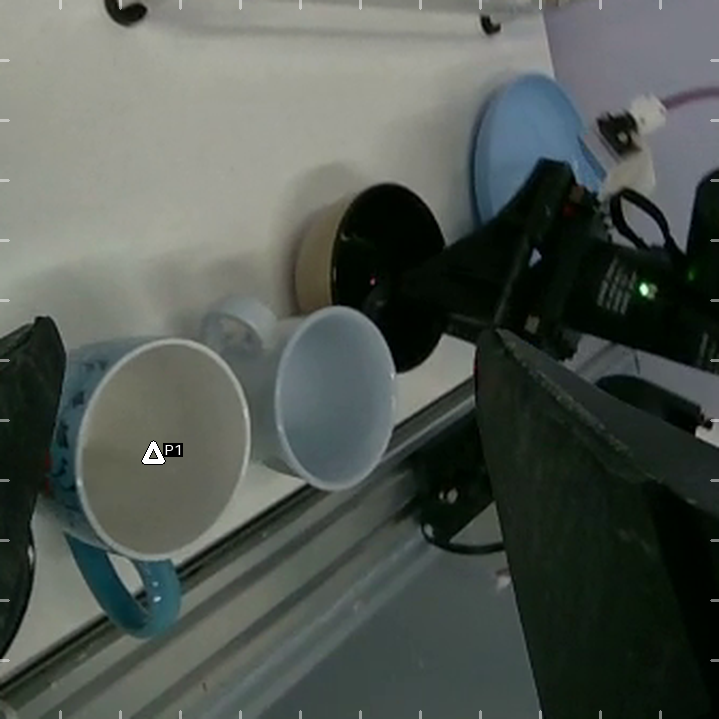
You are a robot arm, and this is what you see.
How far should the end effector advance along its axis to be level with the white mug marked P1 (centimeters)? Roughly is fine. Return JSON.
{"estimate_cm": 8}
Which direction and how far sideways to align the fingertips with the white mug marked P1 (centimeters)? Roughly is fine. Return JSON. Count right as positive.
{"right_cm": -6}
